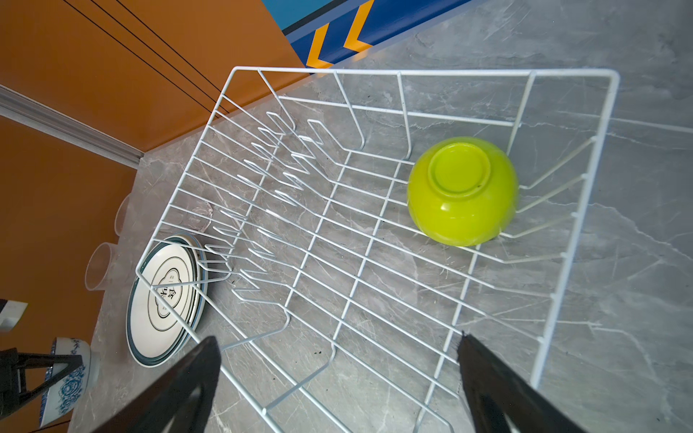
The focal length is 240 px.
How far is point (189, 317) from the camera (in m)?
0.38
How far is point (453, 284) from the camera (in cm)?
27.4
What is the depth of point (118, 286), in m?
0.57
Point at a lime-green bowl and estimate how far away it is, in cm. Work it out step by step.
Pixel: (463, 178)
Edges: (462, 137), (462, 245)
Size in the image = 245 - 137 = 108 px
Physical size: about 9.8 cm
Distance from the camera = focal length * physical size / size in the image = 240 * 9.8 / 108 = 21.8 cm
